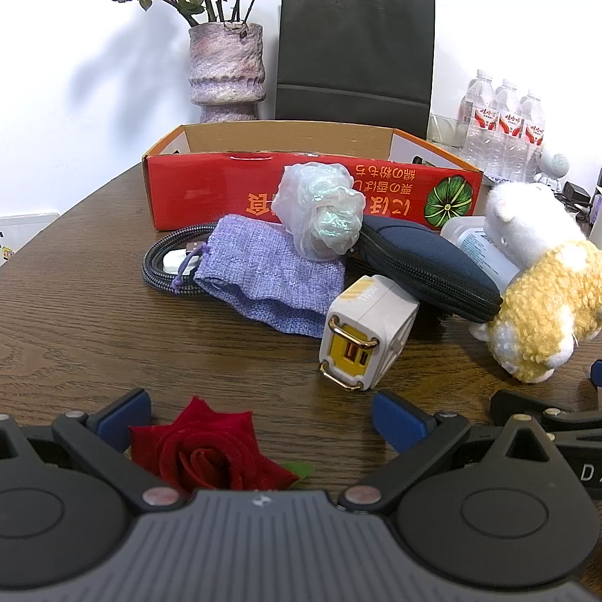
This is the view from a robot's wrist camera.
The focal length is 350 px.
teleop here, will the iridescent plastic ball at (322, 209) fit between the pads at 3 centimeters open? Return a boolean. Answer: false
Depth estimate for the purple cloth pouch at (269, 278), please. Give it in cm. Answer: roughly 18.8 centimeters
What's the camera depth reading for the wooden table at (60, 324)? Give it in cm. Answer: roughly 19.6 centimeters
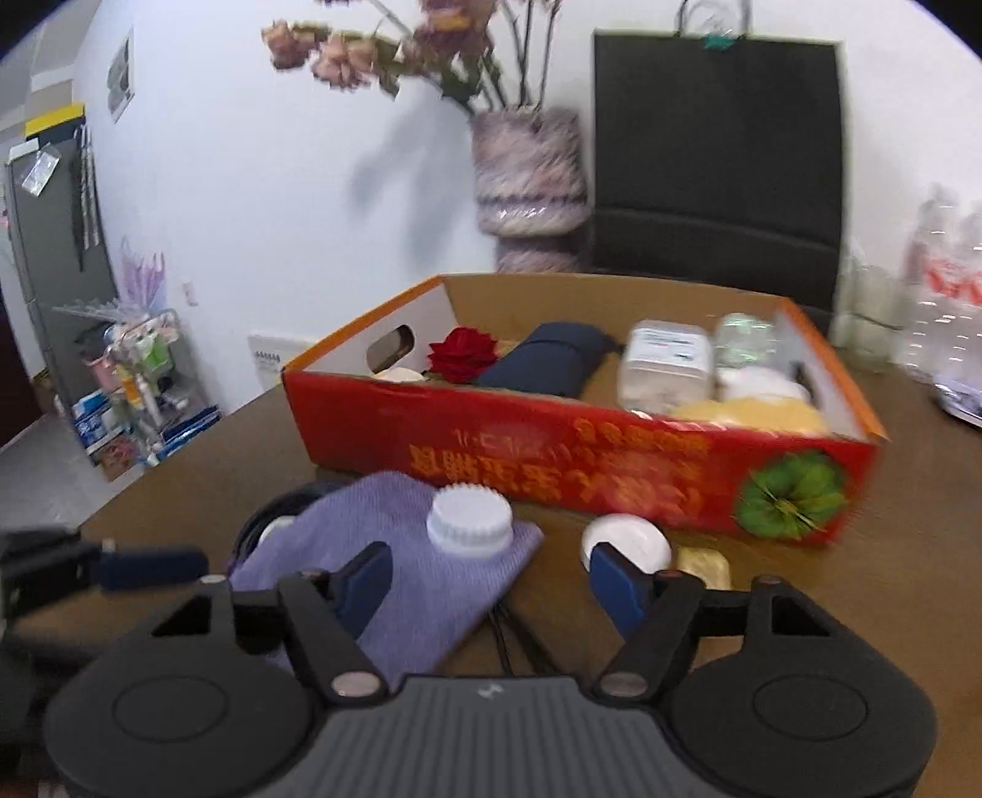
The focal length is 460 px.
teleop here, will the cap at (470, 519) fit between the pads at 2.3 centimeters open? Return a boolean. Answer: false
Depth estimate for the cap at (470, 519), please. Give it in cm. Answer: roughly 19.9 centimeters
